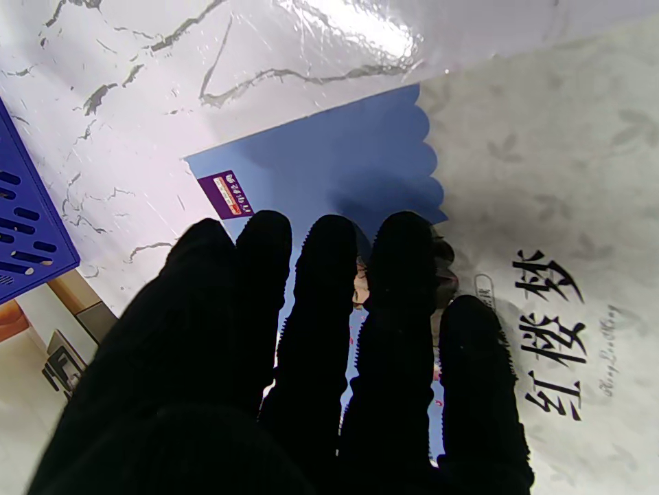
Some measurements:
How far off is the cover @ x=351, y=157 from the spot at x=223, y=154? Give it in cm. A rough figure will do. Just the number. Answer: 7
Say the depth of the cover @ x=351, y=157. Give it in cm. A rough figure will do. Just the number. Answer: 13
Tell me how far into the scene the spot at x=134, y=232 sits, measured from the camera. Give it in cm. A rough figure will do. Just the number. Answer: 30
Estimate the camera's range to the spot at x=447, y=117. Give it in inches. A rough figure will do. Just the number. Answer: 4
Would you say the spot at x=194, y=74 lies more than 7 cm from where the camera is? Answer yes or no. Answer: yes
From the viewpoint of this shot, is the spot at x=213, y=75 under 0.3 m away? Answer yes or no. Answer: yes
